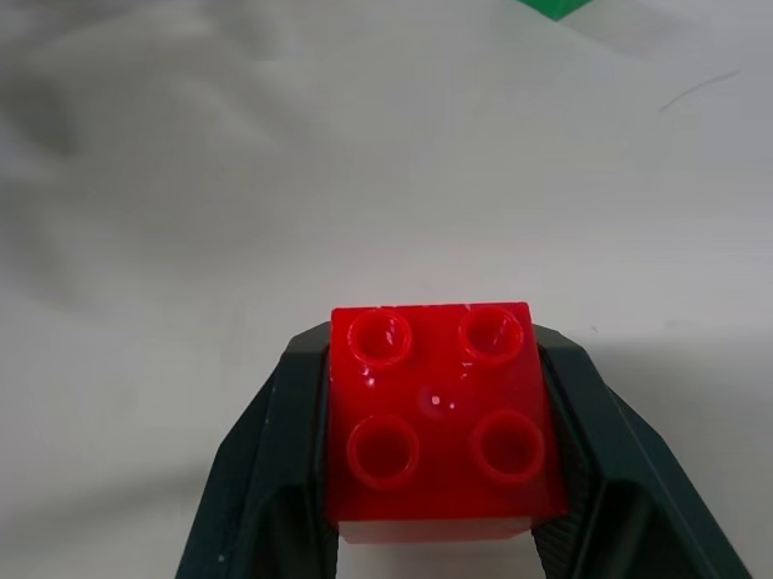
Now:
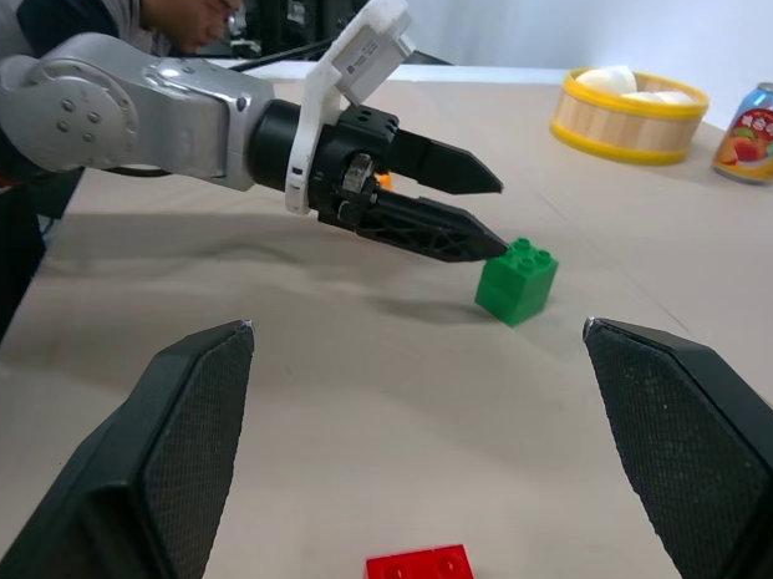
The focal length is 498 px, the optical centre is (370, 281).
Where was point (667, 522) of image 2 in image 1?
on the gripper
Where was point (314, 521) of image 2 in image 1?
[242, 319]
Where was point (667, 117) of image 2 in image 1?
out of view
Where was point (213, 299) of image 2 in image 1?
[118, 47]
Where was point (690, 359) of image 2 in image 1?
on the gripper
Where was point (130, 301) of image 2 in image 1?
[9, 64]
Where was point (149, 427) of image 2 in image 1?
on the gripper
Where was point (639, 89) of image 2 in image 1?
out of view
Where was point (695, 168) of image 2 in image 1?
out of view
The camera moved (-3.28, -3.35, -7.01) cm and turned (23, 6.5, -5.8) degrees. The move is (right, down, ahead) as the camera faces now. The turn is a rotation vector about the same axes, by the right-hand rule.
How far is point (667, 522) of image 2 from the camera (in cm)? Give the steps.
Match in image 1: it moves with the camera, so can't triangulate
Estimated depth: about 7.5 cm
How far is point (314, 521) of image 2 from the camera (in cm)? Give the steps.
Match in image 1: (242, 319)
Lens distortion: small
Corrected for the turn = (242, 319) rotated by (-23, -6.5, 5.8) degrees = (145, 525)
Parallax in x = 145 - 314 = -169 px
Pixels from centre = 145 - 370 = -225 px
Depth = (focal length * move right - pixels from centre * move ahead) / parallax = (498 * (-3.28) - (-225) * (-7.01)) / (-169) = (-1633.44 - 1577.25) / (-169) = -3210.69 / (-169) = 19.0 cm
